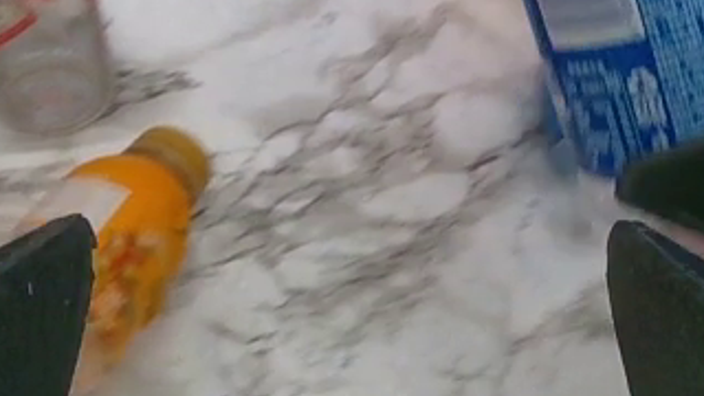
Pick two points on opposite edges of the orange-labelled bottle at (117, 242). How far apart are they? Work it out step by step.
Physical span: about 6.1 cm
Edges: (59, 184), (166, 292)
Apparent span = sqrt((166 - 59)^2 + (292 - 184)^2) = 152 px
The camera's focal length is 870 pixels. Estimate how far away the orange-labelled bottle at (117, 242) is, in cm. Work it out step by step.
Distance = focal length * physical span / apparent span = 870 * 6.1 / 152 = 34.9 cm
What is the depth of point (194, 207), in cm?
42.2
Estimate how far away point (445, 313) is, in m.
0.450
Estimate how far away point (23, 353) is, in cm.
12.1
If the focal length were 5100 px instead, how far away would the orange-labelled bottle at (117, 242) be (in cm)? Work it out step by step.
Distance = focal length * physical span / apparent span = 5100 * 6.1 / 152 = 204.7 cm
